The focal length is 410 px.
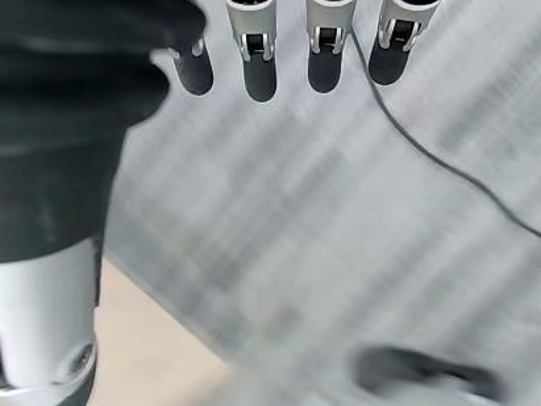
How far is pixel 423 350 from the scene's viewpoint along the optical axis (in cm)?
58.0

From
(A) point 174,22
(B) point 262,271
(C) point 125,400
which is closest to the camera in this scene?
(A) point 174,22

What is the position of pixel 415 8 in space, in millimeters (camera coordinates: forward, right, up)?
(131, 46, 62)

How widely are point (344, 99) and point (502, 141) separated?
0.23 m

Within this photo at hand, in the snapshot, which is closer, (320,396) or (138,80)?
(138,80)

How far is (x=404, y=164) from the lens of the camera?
24.33 inches

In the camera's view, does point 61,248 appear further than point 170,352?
No

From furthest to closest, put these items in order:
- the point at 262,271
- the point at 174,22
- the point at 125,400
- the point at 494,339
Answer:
the point at 262,271
the point at 494,339
the point at 125,400
the point at 174,22

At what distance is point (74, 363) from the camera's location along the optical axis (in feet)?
0.29

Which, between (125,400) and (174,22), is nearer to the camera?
(174,22)

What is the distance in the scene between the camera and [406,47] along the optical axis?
6.20 inches

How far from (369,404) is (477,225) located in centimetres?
28.4

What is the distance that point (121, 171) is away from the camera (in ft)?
2.47

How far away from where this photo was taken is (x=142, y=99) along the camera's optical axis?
61mm

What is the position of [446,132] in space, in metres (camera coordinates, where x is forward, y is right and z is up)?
(0.608, 0.253, 0.103)

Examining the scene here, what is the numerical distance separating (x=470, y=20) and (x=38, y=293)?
70.4cm

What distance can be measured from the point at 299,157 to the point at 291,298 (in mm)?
221

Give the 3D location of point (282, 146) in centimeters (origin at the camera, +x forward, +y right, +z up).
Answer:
(67.1, 1.9, 9.3)

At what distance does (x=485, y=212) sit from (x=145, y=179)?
54.2cm

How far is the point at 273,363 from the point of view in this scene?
63.1 cm

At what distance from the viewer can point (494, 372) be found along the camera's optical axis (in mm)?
554

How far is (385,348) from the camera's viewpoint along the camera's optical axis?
1.945ft

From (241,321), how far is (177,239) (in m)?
0.17
